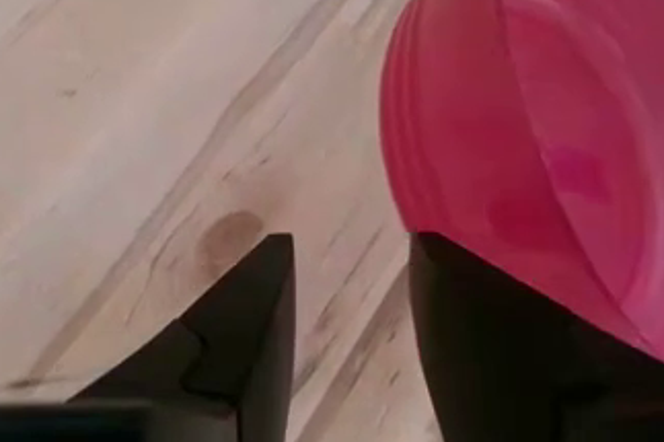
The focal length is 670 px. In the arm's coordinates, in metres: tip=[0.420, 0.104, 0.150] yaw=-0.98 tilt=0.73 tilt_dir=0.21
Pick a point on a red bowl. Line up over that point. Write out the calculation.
Red bowl: at (625, 144)
Spot straight below the gripper: (192, 320)
Error right in the picture ≈ 0.086 m
Error up in the picture ≈ 0.038 m
Picture right, in the arm's axes = (cos(yaw), sin(yaw)) = (cos(-0.98), sin(-0.98)) = (0.557, -0.830)
Picture up, in the arm's axes = (-sin(yaw), cos(yaw)) = (0.830, 0.557)
Move = error right * picture right + error up * picture up = 0.086 * (0.557, -0.830) + 0.038 * (0.830, 0.557) = (0.079, -0.050) m
Goal = tip + move = (0.420, 0.104) + (0.079, -0.050) = (0.499, 0.054) m
Length of the move = sqrt(0.079^2 + (-0.050)^2) = 0.093 m
Lined up to begin with (within 0.02 m)? 0.093 >= 0.02, so no
